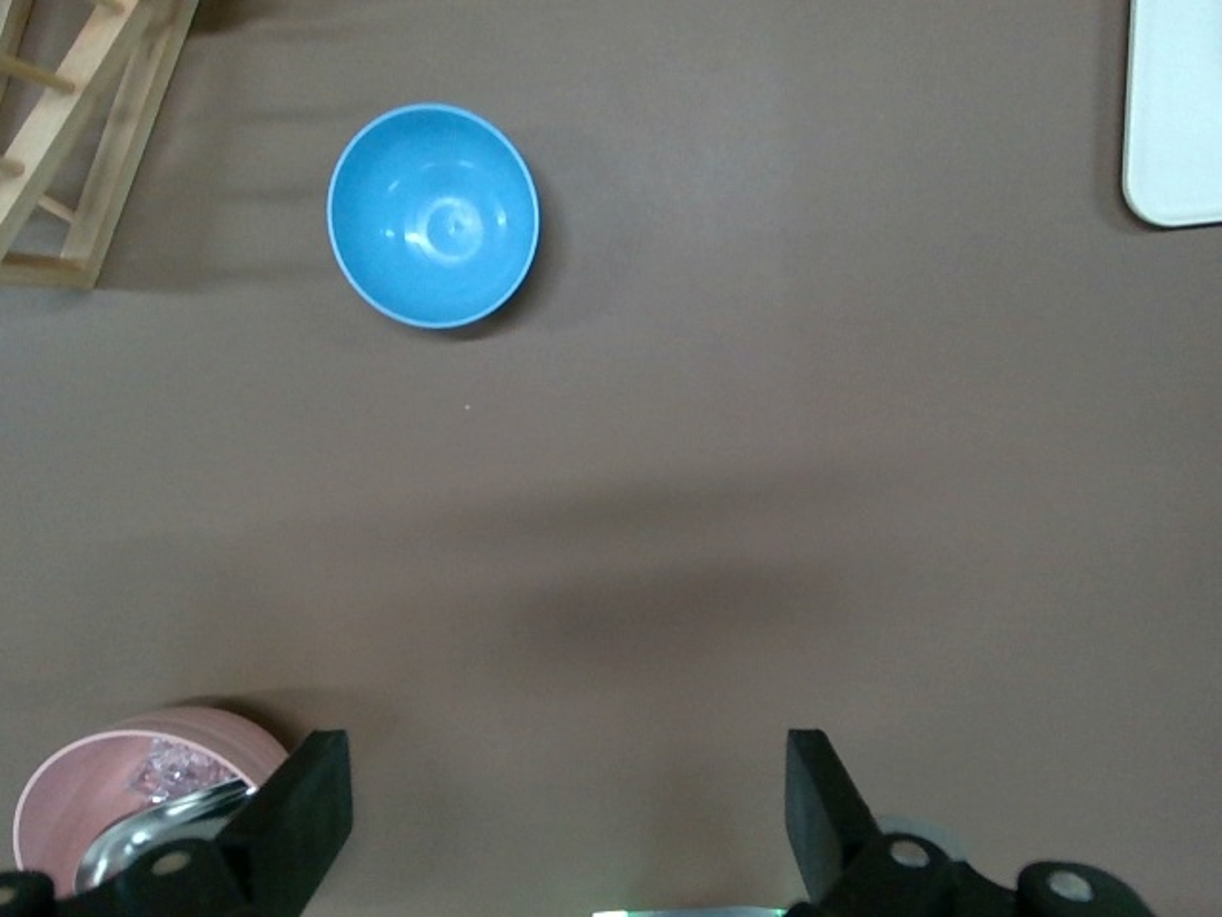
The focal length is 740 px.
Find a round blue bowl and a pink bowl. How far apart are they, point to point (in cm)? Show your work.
Round blue bowl: pixel (430, 201), depth ~ 49.6 cm
Pink bowl: pixel (73, 797), depth ~ 55.5 cm
Offset in the image plane ~ 51.5 cm
Depth offset = 55.5 - 49.6 = 5.9 cm
Total distance = sqrt(offset in the image plane**2 + depth offset**2) = sqrt(51.5**2 + 5.9**2) = 51.8 cm
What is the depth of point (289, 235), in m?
0.52
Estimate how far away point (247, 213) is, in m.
0.52
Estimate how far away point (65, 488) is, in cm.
56.4
